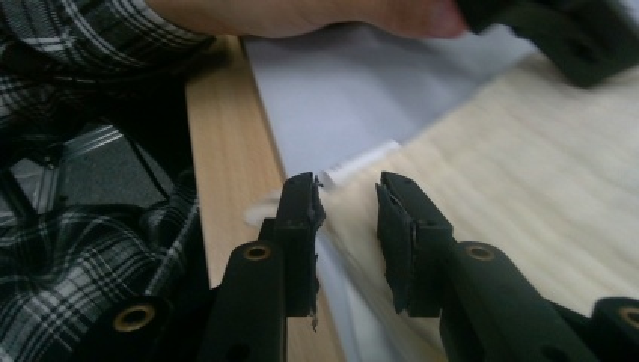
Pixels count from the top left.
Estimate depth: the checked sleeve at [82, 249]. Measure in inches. 8.5
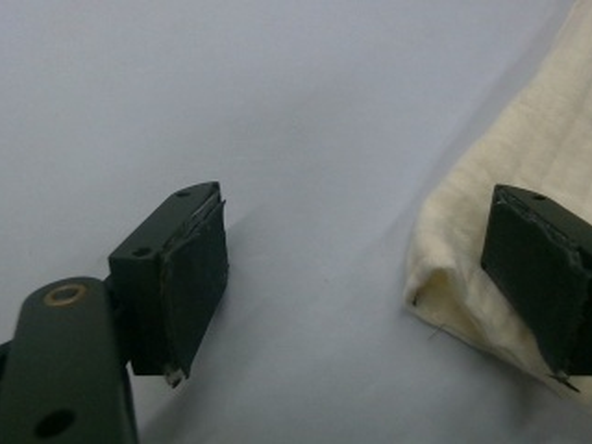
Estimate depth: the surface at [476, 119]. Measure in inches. 4.9
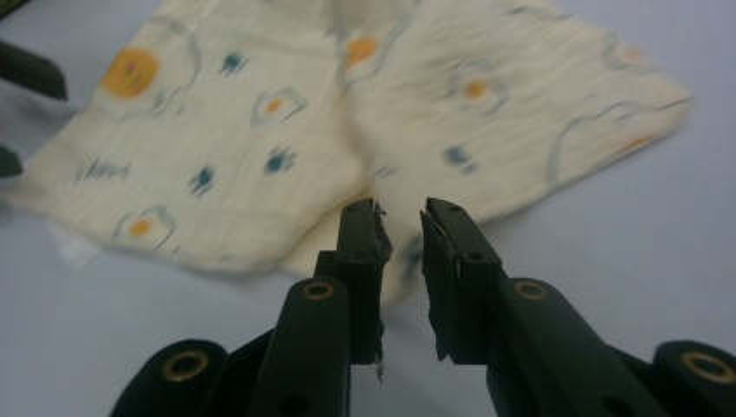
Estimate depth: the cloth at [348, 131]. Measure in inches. 7.7
